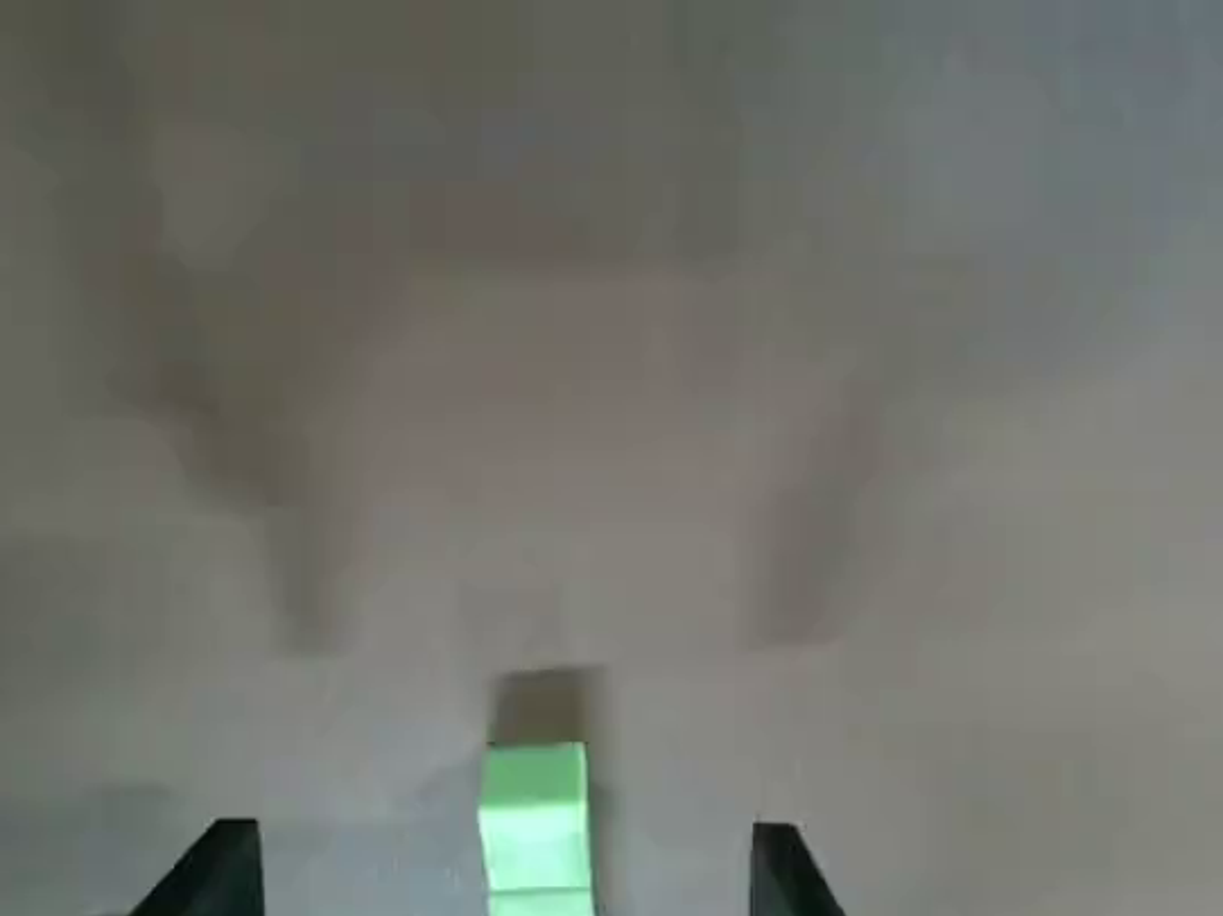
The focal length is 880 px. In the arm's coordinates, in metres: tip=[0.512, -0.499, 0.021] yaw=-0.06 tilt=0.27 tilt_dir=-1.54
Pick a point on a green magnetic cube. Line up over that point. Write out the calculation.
Green magnetic cube: pixel (534, 810)
Going straight down, the gripper lands at: (512, 823)
Error right in the picture ≈ 0.005 m
Error up in the picture ≈ 0.003 m
Picture right, in the arm's axes = (cos(yaw), sin(yaw)) = (cos(-0.06), sin(-0.06)) = (0.998, -0.060)
Picture up, in the arm's axes = (-sin(yaw), cos(yaw)) = (0.060, 0.998)
Move = error right · picture right + error up · picture up = 0.005 · (0.998, -0.060) + 0.003 · (0.060, 0.998) = (0.005, 0.003) m
Goal = tip + move = (0.512, -0.499) + (0.005, 0.003) = (0.517, -0.496) m
Length of the move = √(0.005² + 0.003²) = 0.006 m
Lined up to begin with (within 0.02 m)? 0.006 < 0.02, so yes
